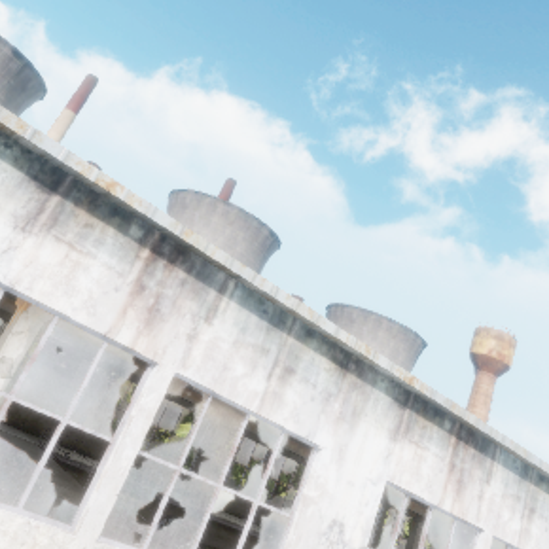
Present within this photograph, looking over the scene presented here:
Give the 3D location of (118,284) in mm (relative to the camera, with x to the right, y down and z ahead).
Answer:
(-2542, 90, 10070)

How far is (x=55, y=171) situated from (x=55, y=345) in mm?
19979

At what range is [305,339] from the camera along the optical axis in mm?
12479

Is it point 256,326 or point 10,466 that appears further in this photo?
point 10,466

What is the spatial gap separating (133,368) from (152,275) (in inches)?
679

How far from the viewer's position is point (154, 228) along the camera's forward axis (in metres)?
10.4

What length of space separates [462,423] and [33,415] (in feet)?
62.9

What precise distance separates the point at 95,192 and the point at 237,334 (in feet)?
12.1

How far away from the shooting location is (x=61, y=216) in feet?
31.0

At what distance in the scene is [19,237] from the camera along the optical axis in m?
9.09

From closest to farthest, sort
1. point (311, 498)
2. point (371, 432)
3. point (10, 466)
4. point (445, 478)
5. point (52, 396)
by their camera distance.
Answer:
point (311, 498)
point (371, 432)
point (445, 478)
point (10, 466)
point (52, 396)

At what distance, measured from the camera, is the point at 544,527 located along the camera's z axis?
17495 mm

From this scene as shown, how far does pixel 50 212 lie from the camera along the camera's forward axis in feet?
30.6

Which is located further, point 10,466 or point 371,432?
point 10,466

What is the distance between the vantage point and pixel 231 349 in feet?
37.6

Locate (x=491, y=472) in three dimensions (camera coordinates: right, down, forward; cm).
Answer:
(528, 460, 1613)

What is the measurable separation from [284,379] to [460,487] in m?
5.96

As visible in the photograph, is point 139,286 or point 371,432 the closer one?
point 139,286

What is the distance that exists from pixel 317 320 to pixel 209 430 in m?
22.1

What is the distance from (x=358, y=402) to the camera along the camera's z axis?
13.4m

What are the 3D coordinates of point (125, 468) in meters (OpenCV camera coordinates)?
(-2.34, 2.91, 10.36)

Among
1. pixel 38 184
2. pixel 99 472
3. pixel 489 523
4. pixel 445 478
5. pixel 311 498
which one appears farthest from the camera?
pixel 489 523

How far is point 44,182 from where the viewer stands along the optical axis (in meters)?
9.24
